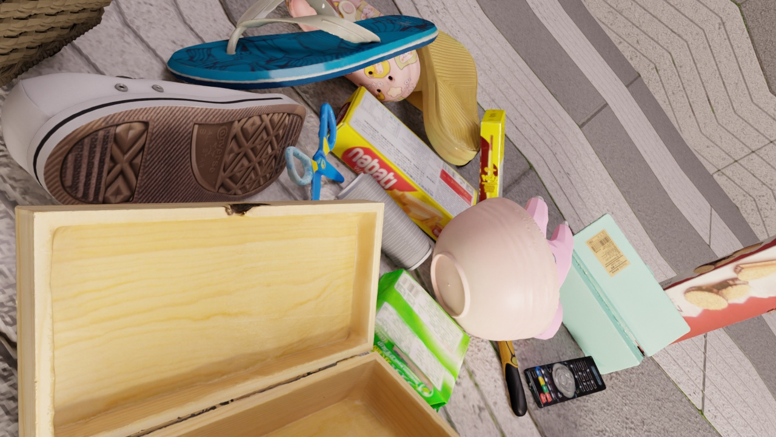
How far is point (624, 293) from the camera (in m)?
0.71
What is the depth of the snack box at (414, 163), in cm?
65.0
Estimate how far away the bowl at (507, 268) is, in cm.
56.2
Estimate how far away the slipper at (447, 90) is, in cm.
76.6
